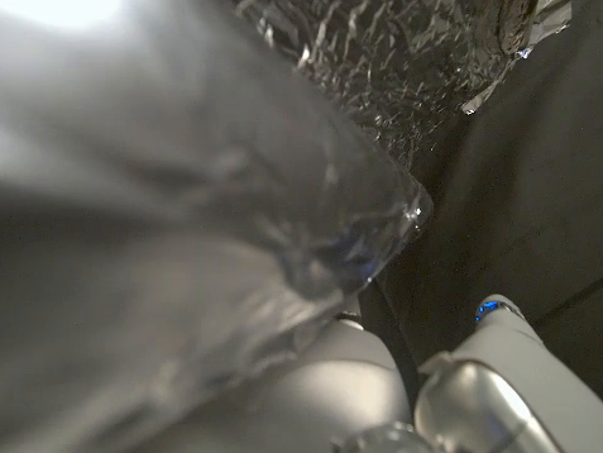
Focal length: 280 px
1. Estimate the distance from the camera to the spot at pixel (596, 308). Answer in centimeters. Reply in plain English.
Approximately 30.7 cm.
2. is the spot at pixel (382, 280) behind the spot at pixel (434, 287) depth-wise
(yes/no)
yes
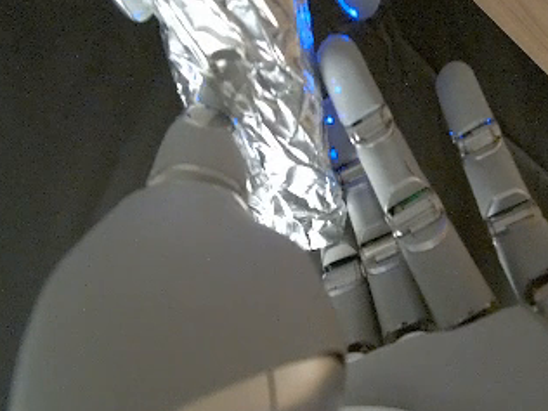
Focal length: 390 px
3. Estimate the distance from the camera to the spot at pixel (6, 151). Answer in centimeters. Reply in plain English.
Approximately 52.7 cm.
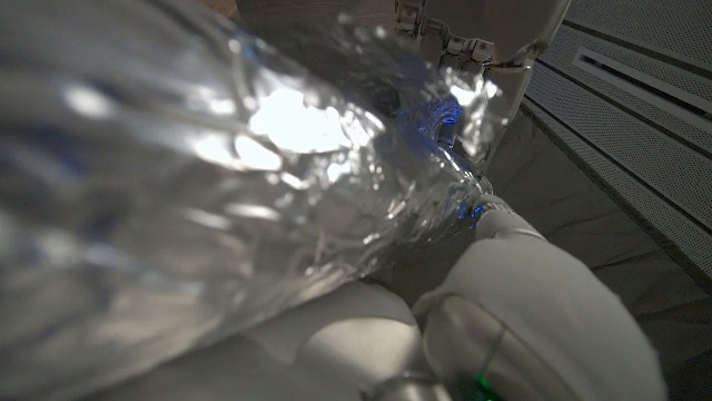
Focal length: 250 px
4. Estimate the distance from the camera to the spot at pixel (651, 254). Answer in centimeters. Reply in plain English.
Approximately 50.9 cm.
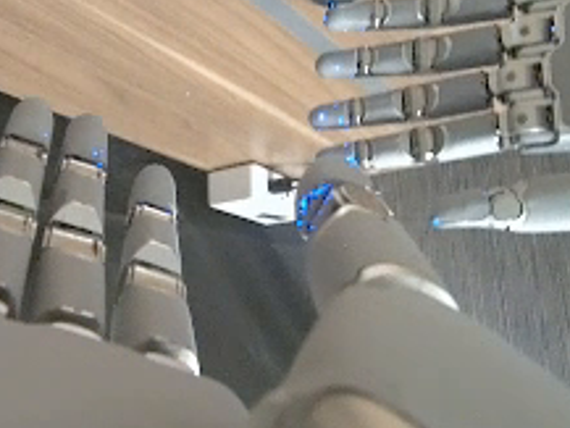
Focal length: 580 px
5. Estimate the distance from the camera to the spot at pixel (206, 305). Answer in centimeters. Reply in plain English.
Approximately 71.7 cm.
